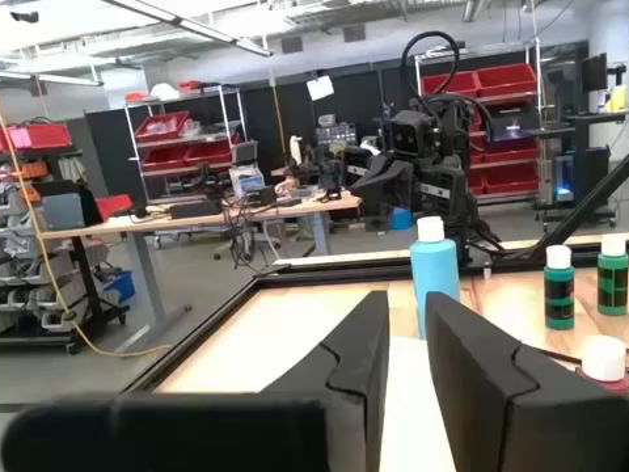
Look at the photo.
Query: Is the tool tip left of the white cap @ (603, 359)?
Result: yes
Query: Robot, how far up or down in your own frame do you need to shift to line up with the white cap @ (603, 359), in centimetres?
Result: down 12.8 cm
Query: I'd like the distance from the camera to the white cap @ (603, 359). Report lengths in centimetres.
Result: 30.0 cm
